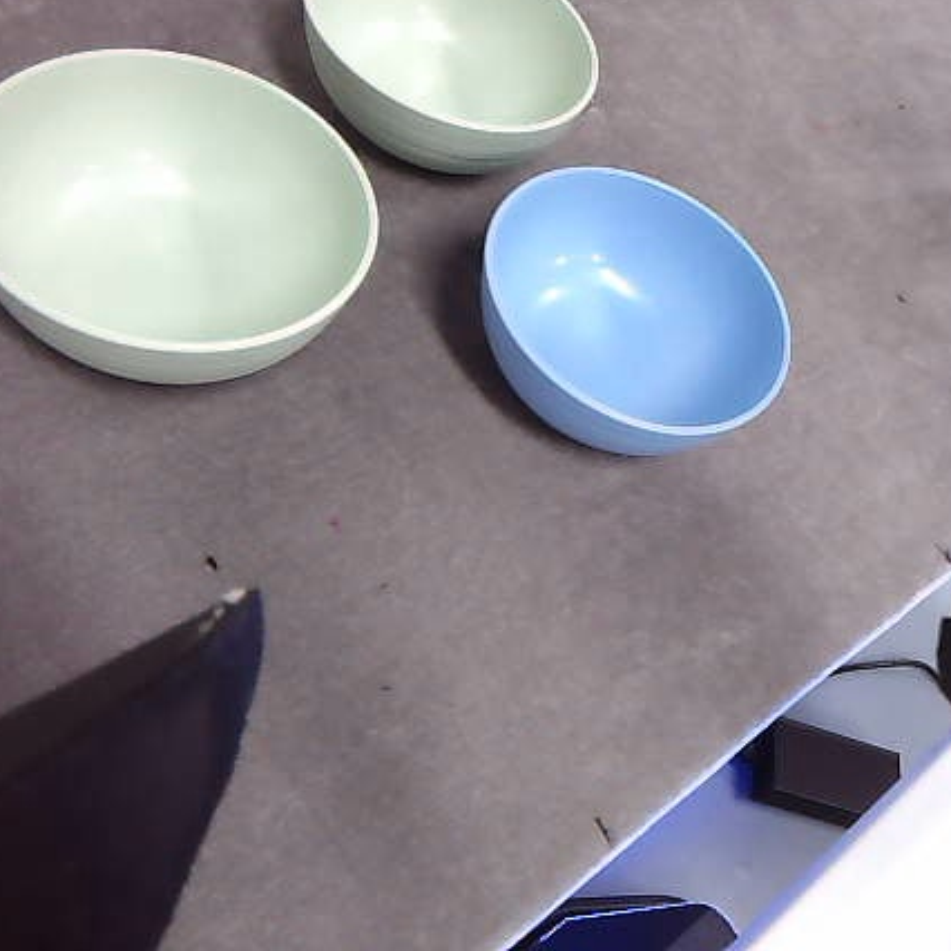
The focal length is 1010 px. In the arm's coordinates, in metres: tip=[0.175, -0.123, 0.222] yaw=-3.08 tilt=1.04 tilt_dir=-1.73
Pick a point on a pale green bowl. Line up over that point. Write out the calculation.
Pale green bowl: pixel (152, 204)
Spot straight below the gripper: (345, 931)
Error right in the picture ≈ -0.116 m
Error up in the picture ≈ 0.250 m
Picture right, in the arm's axes = (cos(yaw), sin(yaw)) = (cos(-3.08), sin(-3.08)) = (-0.998, -0.062)
Picture up, in the arm's axes = (-sin(yaw), cos(yaw)) = (0.062, -0.998)
Move = error right · picture right + error up · picture up = -0.116 · (-0.998, -0.062) + 0.250 · (0.062, -0.998) = (0.131, -0.242) m
Target = tip + move = (0.175, -0.123) + (0.131, -0.242) = (0.306, -0.365) m
Length of the move = √(0.131² + (-0.242)²) = 0.275 m
Lined up before the move (within 0.02 m)? 0.275 ≥ 0.02, so no
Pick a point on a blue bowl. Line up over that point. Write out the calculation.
Blue bowl: pixel (632, 315)
Spot straight below the gripper: (345, 931)
Error right in the picture ≈ 0.092 m
Error up in the picture ≈ 0.267 m
Picture right, in the arm's axes = (cos(yaw), sin(yaw)) = (cos(-3.08), sin(-3.08)) = (-0.998, -0.062)
Picture up, in the arm's axes = (-sin(yaw), cos(yaw)) = (0.062, -0.998)
Move = error right · picture right + error up · picture up = 0.092 · (-0.998, -0.062) + 0.267 · (0.062, -0.998) = (-0.075, -0.272) m
Target = tip + move = (0.175, -0.123) + (-0.075, -0.272) = (0.100, -0.395) m
Length of the move = √((-0.075)² + (-0.272)²) = 0.282 m
Lined up before the move (within 0.02 m)? 0.282 ≥ 0.02, so no
